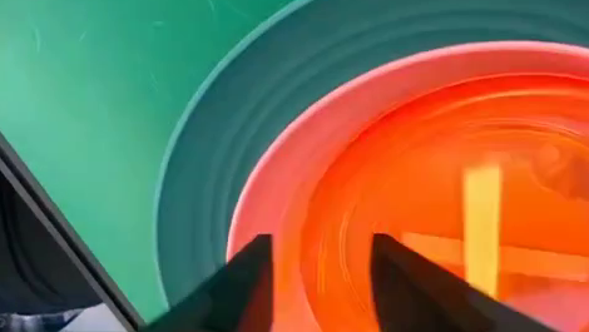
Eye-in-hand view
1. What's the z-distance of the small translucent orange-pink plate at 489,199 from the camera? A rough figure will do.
0.16 m.
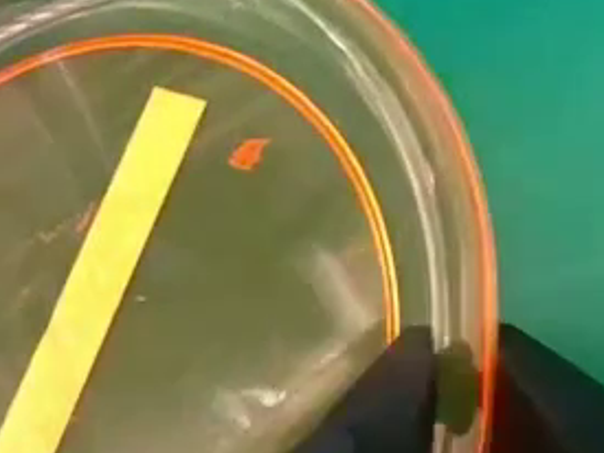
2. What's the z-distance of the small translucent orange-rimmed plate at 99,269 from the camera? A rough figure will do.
0.14 m.
